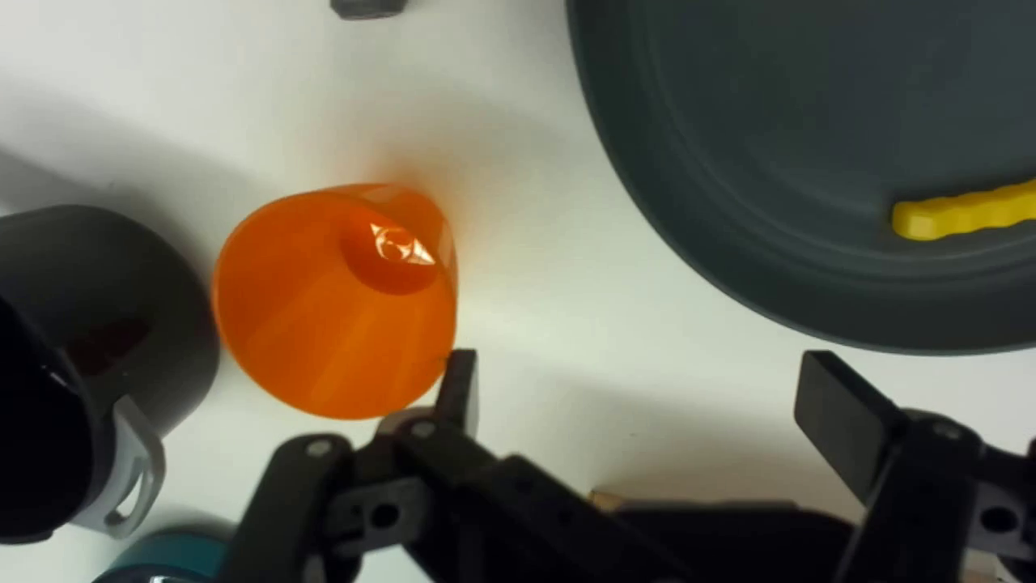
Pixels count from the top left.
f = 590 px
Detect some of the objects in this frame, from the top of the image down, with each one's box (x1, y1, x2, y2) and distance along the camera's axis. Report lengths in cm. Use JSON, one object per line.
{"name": "dark gray plate", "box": [569, 0, 1036, 354], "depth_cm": 21.0}
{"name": "yellow plastic stick", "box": [892, 180, 1036, 240], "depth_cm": 19.9}
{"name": "orange plastic cup", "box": [212, 185, 457, 419], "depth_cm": 23.8}
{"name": "black mug", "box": [0, 206, 219, 543], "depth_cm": 20.6}

